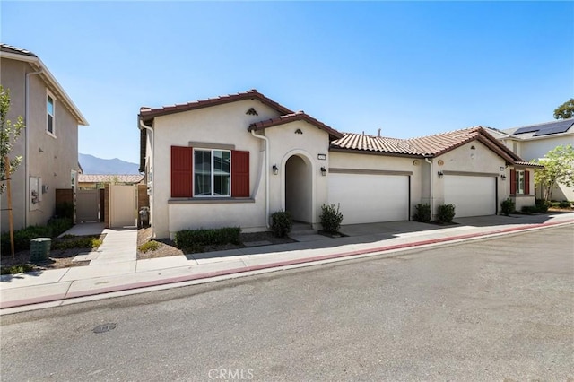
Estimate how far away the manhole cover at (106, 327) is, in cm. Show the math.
Endpoints: (92, 331), (117, 325)
Physical size ≈ 40.0 cm
Size in pixels = √((117 − 92)² + (331 − 325)²) = 26 px
Focal length ≈ 290 px
Depth = focal length × physical size ÷ size in pixels = 290 × 40.0 ÷ 26 = 446.2 cm
